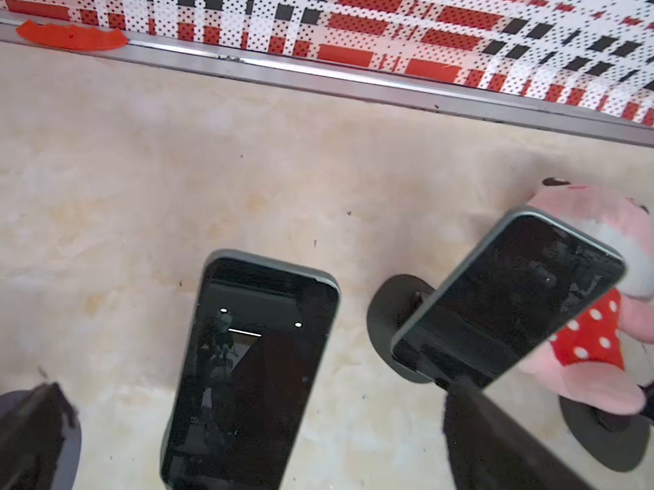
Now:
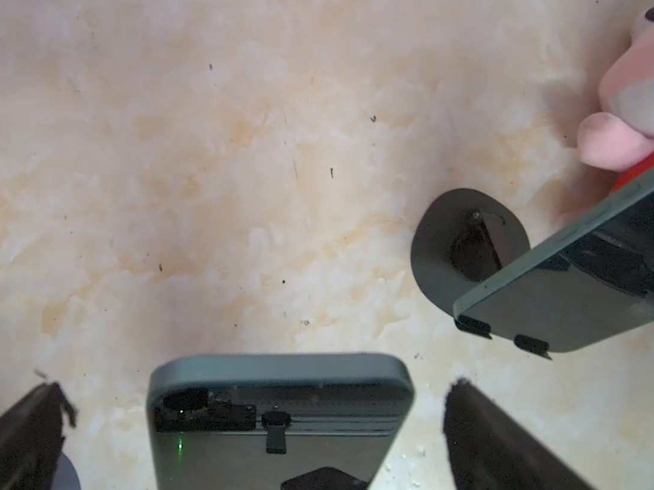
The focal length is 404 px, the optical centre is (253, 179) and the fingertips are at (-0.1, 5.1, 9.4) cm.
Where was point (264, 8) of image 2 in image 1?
[284, 127]
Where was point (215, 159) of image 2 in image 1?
[234, 216]
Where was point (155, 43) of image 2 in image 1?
[207, 134]
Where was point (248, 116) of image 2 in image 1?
[262, 193]
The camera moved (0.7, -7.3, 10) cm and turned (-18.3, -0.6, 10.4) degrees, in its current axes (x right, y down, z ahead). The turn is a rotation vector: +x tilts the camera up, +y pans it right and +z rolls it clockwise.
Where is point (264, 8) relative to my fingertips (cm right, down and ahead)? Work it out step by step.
Match in image 1: (284, 127)
Lens distortion: small, but non-square pixels can throw off triangulation
Depth ≈ 29.1 cm
Right of the camera ≈ 0.8 cm
Down from the camera ≈ -11.6 cm
From the fingertips = (right, down, depth) − fingertips = (0.8, -11.6, 29.1) − (-0.1, 5.1, 9.4) = (0.9, -16.7, 19.7) cm
Between the fingers? no
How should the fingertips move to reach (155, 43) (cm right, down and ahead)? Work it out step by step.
Match in image 1: (207, 134)
Lens distortion: small, but non-square pixels can throw off triangulation
Depth ≈ 28.0 cm
Right of the camera ≈ -6.8 cm
Down from the camera ≈ -8.8 cm
From the fingertips = (right, down, depth) − fingertips = (-6.8, -8.8, 28.0) − (-0.1, 5.1, 9.4) = (-6.7, -13.9, 18.6) cm
Between the fingers? no
